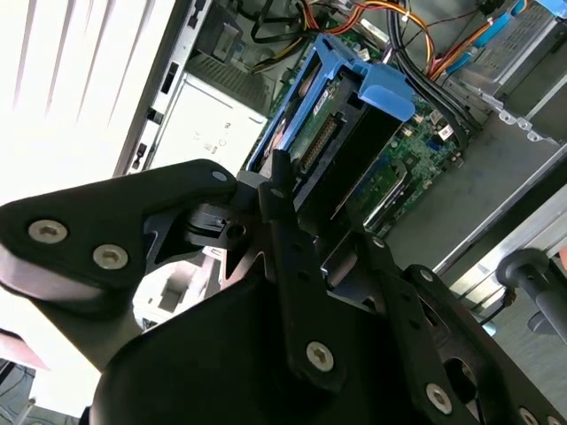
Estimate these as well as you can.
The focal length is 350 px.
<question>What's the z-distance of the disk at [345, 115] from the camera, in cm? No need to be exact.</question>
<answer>Approximately 12 cm.</answer>
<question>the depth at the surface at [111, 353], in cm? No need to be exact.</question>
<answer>About 6 cm from the camera.</answer>
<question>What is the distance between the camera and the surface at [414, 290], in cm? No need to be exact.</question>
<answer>Estimated at 10 cm.</answer>
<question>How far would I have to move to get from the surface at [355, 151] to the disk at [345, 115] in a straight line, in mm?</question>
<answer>Roughly 13 mm.</answer>
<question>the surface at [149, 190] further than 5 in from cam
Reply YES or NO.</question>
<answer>NO.</answer>
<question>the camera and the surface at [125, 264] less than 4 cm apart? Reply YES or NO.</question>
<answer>NO.</answer>
